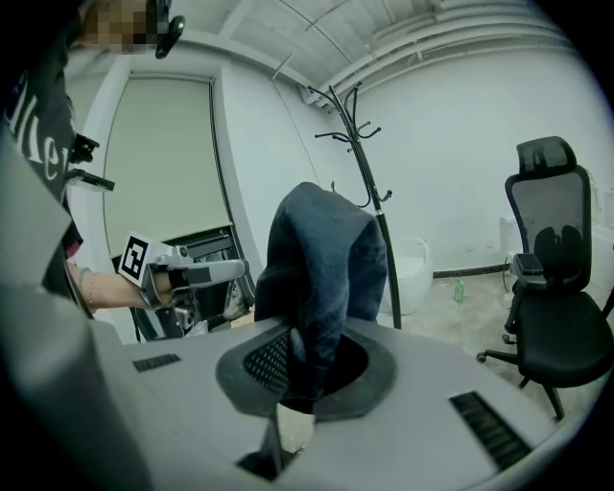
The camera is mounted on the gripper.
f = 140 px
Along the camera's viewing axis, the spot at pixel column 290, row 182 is 1103 mm out.
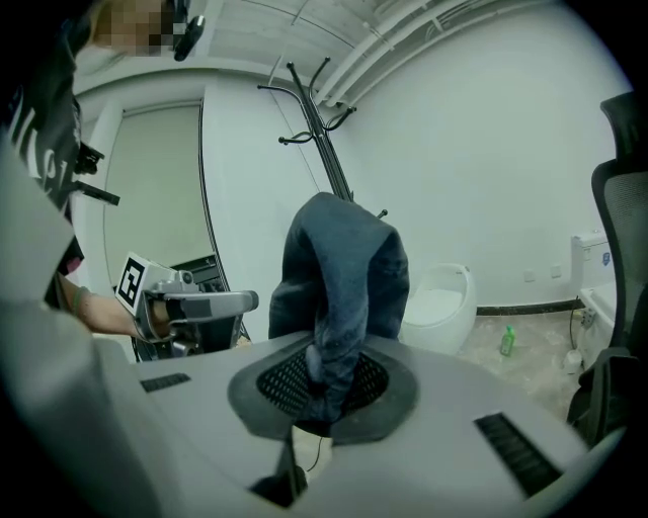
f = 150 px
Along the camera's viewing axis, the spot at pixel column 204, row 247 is 871 mm out.
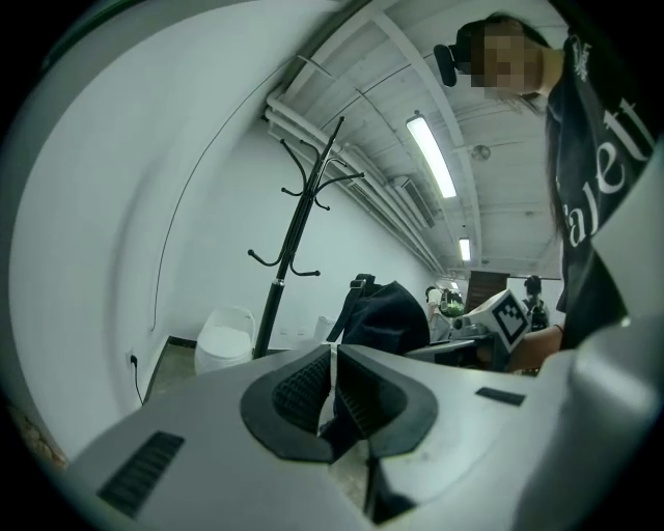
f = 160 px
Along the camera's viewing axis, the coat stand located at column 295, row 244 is 623 mm out.
